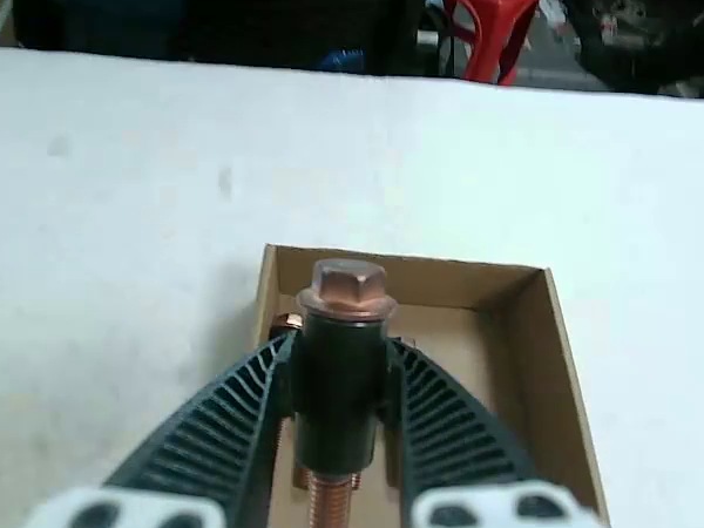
The depth of point (648, 502) is 26.5cm.
Measured from the camera, point (608, 305) is 32.9cm away.
The depth of point (688, 466) is 27.8cm.
As the crow flies, point (608, 305) to point (688, 466) is 9.7cm.
